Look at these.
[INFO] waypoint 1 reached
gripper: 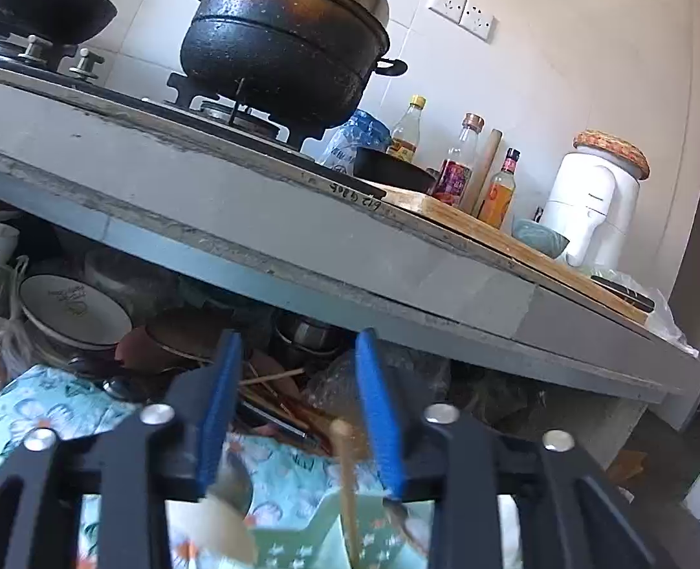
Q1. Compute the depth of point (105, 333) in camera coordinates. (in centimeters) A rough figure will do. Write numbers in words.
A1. fifty-four centimetres

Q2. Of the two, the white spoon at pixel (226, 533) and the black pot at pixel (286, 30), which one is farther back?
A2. the black pot

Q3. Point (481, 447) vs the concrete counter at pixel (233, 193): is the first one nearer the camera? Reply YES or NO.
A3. YES

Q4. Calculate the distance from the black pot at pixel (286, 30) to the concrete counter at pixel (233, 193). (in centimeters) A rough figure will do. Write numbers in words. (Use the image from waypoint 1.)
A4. twenty-five centimetres

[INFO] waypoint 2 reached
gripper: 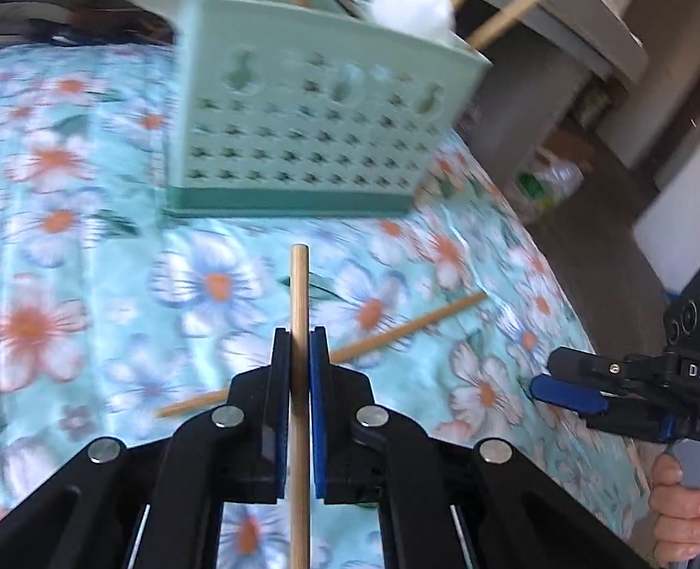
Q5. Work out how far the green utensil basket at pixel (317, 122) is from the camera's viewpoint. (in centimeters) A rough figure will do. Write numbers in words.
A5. twenty-one centimetres

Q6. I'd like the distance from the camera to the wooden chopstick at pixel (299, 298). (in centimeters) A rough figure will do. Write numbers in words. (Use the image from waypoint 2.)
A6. thirteen centimetres

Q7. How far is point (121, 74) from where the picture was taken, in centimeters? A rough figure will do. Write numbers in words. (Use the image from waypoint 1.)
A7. sixty-six centimetres

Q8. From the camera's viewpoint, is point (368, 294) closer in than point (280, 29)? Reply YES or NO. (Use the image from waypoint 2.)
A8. NO

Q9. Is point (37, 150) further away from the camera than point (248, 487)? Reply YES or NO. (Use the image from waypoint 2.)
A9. YES

